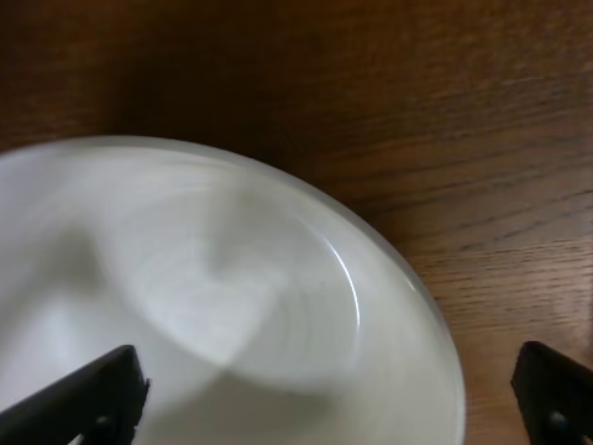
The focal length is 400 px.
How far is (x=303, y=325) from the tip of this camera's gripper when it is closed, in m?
0.03

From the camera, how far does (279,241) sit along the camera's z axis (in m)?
0.12

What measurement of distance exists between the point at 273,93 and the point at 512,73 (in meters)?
0.06

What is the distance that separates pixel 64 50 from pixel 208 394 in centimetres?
10.7

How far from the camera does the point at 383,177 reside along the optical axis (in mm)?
110

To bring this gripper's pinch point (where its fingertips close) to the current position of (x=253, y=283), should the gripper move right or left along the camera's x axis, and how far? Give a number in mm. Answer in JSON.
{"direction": "left", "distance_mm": 20}

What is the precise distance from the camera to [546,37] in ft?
0.32

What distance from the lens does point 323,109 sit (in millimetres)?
106

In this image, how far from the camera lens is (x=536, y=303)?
0.12 m

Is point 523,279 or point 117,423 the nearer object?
point 117,423

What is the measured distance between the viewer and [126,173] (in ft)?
0.37

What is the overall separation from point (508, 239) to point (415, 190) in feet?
0.11

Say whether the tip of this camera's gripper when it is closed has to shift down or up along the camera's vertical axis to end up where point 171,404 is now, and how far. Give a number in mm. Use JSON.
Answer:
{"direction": "down", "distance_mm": 26}

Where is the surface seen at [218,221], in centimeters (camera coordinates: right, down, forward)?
(-2.2, 0.0, 11.6)

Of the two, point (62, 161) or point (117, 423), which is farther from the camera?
point (62, 161)

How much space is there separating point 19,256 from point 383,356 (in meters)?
0.11

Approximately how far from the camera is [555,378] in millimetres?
74

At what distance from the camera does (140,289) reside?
12.3 centimetres

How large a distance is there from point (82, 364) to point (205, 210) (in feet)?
0.21

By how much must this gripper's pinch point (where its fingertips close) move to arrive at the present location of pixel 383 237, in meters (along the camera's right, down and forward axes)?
(0.017, -0.029, 0.020)

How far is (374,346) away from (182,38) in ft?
0.34

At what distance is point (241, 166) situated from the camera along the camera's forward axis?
0.11 metres

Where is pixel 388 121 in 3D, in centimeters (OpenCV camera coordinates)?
(2.5, -2.7, 10.6)

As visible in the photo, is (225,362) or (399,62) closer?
(399,62)

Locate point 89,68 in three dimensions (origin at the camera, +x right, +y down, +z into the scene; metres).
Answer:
(-0.052, -0.039, 0.106)
